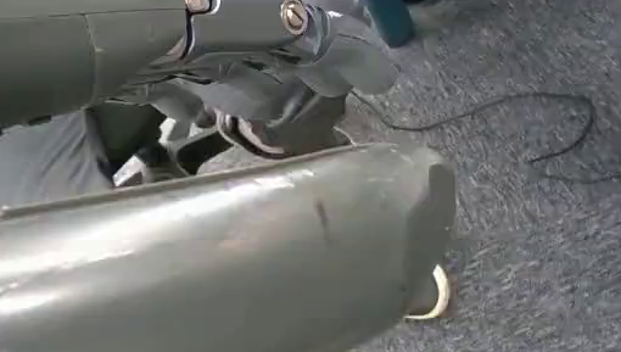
The spot at (451, 109) sits 100.2 centimeters from the camera.
Of the two, the spot at (609, 84) and the spot at (409, 109), the farther is the spot at (409, 109).
The spot at (555, 101) sits 91.2 centimeters from the camera.
Along the camera's viewing axis, the spot at (620, 45) is 92.4 centimeters out.
The spot at (513, 197) sits 83.5 centimeters from the camera.
